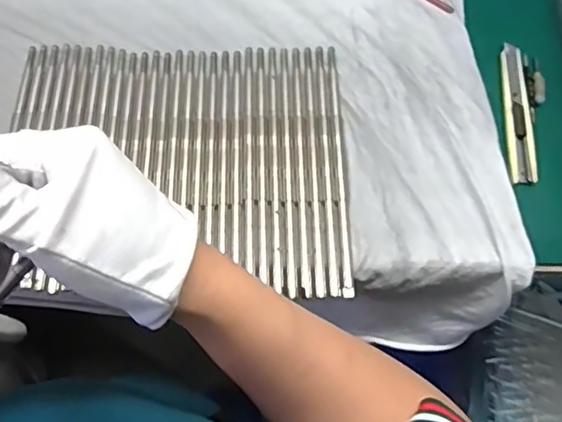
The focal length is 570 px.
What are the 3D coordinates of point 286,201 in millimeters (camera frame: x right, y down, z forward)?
(2, -8, 443)

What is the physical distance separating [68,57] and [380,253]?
30.2 centimetres

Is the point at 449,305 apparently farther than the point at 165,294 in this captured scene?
Yes

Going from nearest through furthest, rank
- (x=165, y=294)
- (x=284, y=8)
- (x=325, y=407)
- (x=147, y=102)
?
(x=165, y=294)
(x=325, y=407)
(x=147, y=102)
(x=284, y=8)

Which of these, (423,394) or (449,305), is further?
(449,305)

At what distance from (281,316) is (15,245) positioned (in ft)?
0.414

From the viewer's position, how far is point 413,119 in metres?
0.485

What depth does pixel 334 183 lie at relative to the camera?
17.82 inches

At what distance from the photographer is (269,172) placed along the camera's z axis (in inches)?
17.71

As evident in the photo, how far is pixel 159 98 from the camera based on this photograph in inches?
18.15

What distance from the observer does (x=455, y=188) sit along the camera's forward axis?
46.2 cm

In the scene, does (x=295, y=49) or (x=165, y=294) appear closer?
(x=165, y=294)

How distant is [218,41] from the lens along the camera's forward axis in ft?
1.615

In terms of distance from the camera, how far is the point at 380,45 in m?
0.513

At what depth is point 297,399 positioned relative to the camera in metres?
0.287

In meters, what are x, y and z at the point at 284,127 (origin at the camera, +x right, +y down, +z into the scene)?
(0.001, -0.068, 0.467)

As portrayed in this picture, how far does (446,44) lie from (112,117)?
29.3cm

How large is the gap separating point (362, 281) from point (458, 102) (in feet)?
0.554

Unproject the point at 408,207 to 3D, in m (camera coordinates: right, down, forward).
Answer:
(0.091, -0.004, 0.453)

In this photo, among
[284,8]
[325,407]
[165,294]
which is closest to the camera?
[165,294]

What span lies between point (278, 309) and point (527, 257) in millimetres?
252

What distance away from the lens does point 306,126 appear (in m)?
0.469
